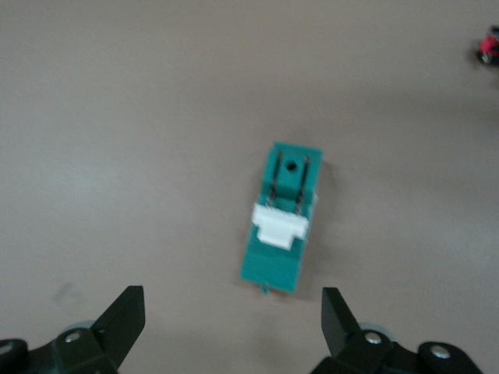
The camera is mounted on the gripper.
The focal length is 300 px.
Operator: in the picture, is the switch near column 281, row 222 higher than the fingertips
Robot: Yes.
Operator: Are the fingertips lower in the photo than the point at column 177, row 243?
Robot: Yes.
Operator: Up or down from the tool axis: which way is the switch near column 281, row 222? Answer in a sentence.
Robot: To aim directly at the switch near column 281, row 222, the end effector must shift, in its own frame, up.
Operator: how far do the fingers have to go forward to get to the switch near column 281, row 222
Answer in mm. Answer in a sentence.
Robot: Measured along the approach axis, the fingertips are short of the switch near column 281, row 222 by 52 mm.
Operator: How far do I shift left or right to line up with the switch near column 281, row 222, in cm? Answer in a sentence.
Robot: The lateral offset of the switch near column 281, row 222 from the gripper fingertips is 3.1 cm right.
